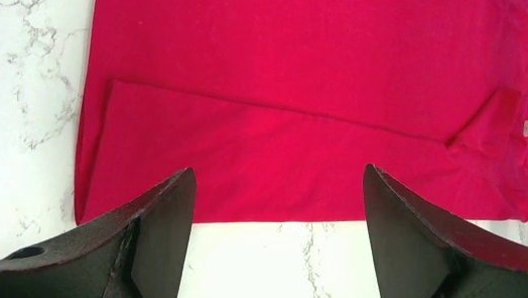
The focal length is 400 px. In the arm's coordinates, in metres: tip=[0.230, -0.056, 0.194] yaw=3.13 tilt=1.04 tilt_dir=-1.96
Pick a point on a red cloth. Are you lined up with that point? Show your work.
Red cloth: pixel (290, 37)
Spot straight below the gripper: (154, 160)
Gap right in the picture ~ 0.128 m
Gap up in the picture ~ 0.113 m
Picture right, in the arm's axes = (cos(yaw), sin(yaw)) = (cos(3.13), sin(3.13)) = (-1.000, 0.012)
Picture up, in the arm's axes = (-sin(yaw), cos(yaw)) = (-0.012, -1.000)
Move = gap right * picture right + gap up * picture up = 0.128 * (-1.000, 0.012) + 0.113 * (-0.012, -1.000) = (-0.129, -0.111) m
New position = tip + move = (0.230, -0.056) + (-0.129, -0.111) = (0.101, -0.167) m
Distance to move = sqrt((-0.129)**2 + (-0.111)**2) = 0.170 m
Lined up (within 0.02 m)? 0.170 >= 0.02, so no
